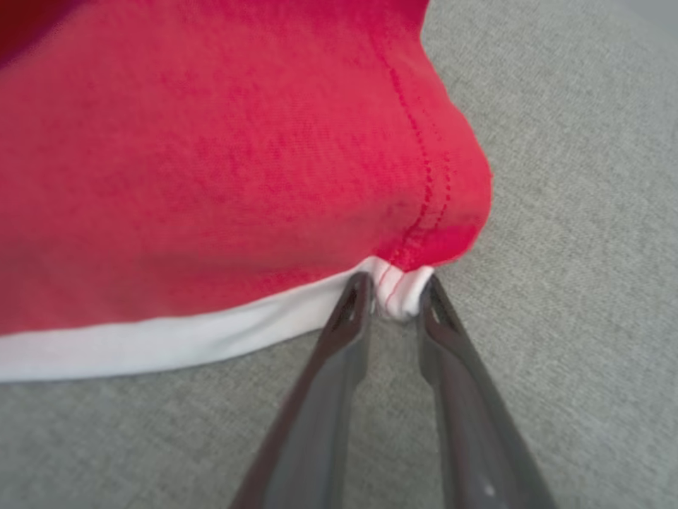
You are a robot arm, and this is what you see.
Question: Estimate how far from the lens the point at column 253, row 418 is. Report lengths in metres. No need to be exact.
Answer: Roughly 0.09 metres

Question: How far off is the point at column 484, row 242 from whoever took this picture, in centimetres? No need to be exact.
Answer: Roughly 10 centimetres

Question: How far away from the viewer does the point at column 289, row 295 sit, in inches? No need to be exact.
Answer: Roughly 4 inches

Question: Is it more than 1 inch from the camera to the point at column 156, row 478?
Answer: Yes

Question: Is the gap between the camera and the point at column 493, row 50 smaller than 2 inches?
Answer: No

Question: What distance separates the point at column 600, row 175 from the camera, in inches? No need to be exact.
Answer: Roughly 5 inches

